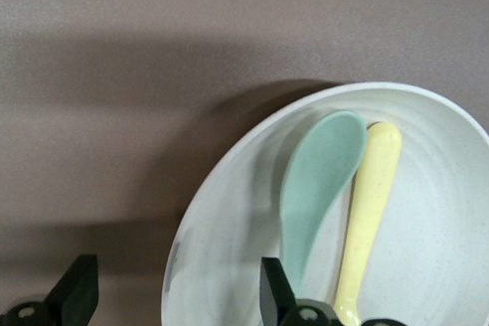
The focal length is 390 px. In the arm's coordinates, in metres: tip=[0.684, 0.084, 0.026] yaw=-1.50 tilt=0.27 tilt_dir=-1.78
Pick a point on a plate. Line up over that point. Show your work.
Plate: pixel (439, 263)
Where the gripper would land: (173, 274)
Error right in the picture ≈ 0.167 m
Error up in the picture ≈ -0.026 m (as if seen from straight overhead; perspective puts the point's pixel above the landing spot)
Picture right, in the arm's axes = (cos(yaw), sin(yaw)) = (cos(-1.50), sin(-1.50)) = (0.071, -0.997)
Picture up, in the arm's axes = (-sin(yaw), cos(yaw)) = (0.997, 0.071)
Move = error right * picture right + error up * picture up = 0.167 * (0.071, -0.997) + (-0.026) * (0.997, 0.071) = (-0.014, -0.168) m
New position = tip + move = (0.684, 0.084) + (-0.014, -0.168) = (0.670, -0.084) m
Distance to move = sqrt((-0.014)^2 + (-0.168)^2) = 0.169 m
Lined up to begin with (within 0.02 m)? 0.169 >= 0.02, so no
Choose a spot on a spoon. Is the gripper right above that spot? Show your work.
Spoon: pixel (377, 169)
Where the gripper would land: (173, 274)
Error right in the picture ≈ 0.109 m
Error up in the picture ≈ 0.039 m
Picture right, in the arm's axes = (cos(yaw), sin(yaw)) = (cos(-1.50), sin(-1.50)) = (0.071, -0.997)
Picture up, in the arm's axes = (-sin(yaw), cos(yaw)) = (0.997, 0.071)
Move = error right * picture right + error up * picture up = 0.109 * (0.071, -0.997) + 0.039 * (0.997, 0.071) = (0.047, -0.106) m
New position = tip + move = (0.684, 0.084) + (0.047, -0.106) = (0.731, -0.022) m
Distance to move = sqrt(0.047^2 + (-0.106)^2) = 0.116 m
Lined up (within 0.02 m)? 0.116 >= 0.02, so no
